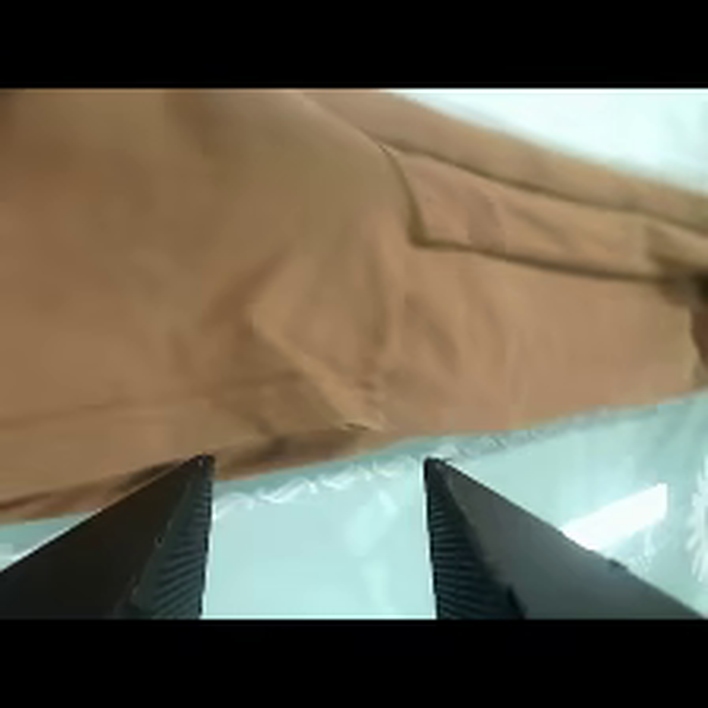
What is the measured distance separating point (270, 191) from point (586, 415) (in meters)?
0.283

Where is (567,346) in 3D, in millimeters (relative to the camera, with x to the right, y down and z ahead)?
(147, -13, 470)

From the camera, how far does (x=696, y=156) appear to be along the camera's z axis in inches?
22.46

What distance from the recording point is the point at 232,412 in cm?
30.2

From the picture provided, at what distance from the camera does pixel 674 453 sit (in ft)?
1.909

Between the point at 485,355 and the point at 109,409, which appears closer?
the point at 109,409

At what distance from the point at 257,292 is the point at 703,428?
45.9cm

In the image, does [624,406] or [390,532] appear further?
[624,406]

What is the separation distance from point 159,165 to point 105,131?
0.023m

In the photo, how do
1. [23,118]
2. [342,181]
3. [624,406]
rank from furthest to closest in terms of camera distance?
[624,406] > [342,181] > [23,118]

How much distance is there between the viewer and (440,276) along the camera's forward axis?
38.4cm

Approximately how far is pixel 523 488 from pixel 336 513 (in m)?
0.149

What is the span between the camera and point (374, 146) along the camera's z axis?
0.347 meters

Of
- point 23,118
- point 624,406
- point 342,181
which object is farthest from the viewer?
point 624,406

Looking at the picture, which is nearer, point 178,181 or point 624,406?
point 178,181

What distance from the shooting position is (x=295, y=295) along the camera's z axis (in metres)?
0.320

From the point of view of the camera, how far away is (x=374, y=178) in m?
0.346

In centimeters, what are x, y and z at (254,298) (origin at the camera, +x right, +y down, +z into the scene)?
(-3.0, -2.7, 30.4)

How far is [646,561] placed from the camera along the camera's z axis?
56.1 cm

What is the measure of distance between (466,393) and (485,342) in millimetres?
31

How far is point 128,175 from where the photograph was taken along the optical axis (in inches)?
10.46

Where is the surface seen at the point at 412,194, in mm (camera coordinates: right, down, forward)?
(40, -83, 365)

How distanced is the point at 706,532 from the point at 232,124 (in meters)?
0.539
